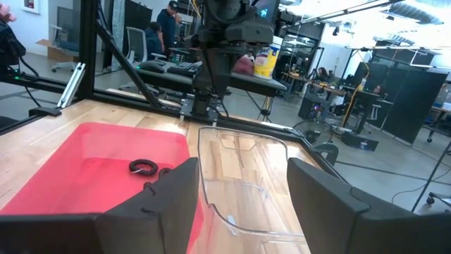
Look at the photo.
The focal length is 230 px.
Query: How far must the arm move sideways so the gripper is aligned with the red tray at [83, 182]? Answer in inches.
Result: Around 9.0 inches to the left.
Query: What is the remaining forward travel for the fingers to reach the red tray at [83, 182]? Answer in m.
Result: 0.207 metres ahead.
